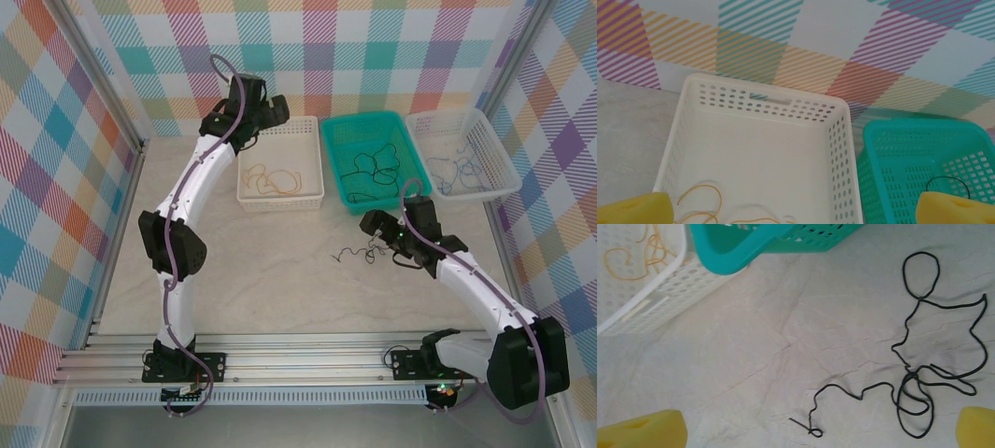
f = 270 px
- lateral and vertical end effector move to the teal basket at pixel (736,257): 4.8 cm to the left, 3.6 cm up.
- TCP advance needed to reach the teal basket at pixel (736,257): 8.8 cm.
